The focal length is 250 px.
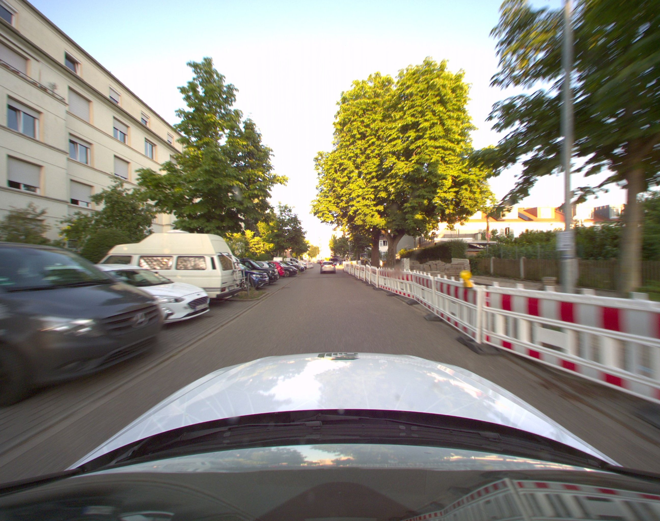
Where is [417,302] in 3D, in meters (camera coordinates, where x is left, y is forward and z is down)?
(-2.83, 8.47, 1.48)

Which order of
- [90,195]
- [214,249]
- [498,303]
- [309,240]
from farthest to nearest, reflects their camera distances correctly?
[309,240], [90,195], [214,249], [498,303]

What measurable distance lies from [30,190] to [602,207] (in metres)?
59.9

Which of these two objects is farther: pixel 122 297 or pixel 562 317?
pixel 122 297

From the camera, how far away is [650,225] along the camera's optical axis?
12.1 m

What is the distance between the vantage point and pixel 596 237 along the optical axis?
54.4ft

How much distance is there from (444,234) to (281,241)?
1852 centimetres

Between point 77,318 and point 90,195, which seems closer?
point 77,318

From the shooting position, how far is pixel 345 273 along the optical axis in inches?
1085

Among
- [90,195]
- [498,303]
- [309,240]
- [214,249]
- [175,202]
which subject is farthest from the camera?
[309,240]

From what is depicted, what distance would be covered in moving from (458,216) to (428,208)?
11.1ft

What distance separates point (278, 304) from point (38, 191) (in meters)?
16.4

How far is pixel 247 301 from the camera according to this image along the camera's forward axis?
30.5 ft

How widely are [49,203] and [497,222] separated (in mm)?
42746

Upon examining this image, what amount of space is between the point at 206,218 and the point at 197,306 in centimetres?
512

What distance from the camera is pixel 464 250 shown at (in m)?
18.8

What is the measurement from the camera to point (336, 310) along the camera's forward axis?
288 inches

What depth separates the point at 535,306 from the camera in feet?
11.3

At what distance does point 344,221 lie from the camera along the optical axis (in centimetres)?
2464

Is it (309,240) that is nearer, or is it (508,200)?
(508,200)

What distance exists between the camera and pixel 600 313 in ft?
9.11

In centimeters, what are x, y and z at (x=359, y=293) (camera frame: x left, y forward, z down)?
(-112, 1110, 151)

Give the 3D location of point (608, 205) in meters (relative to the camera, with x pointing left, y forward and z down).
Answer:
(-38.99, 35.13, -7.49)
